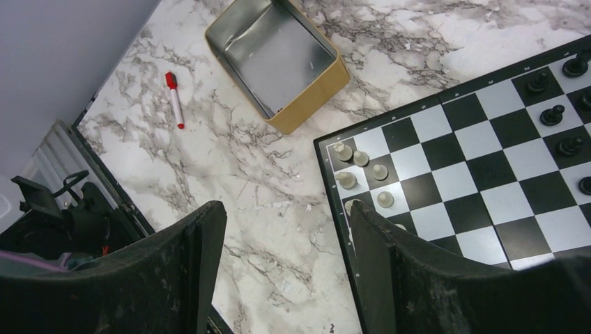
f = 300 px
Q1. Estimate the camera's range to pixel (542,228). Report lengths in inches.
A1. 10 in

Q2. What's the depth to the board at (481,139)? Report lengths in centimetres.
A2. 29 cm

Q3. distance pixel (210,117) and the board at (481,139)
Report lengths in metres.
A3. 0.35 m

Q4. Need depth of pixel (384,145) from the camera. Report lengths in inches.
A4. 13 in

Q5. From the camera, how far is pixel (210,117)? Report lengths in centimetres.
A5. 45 cm

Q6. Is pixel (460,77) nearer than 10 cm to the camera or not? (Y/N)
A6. N

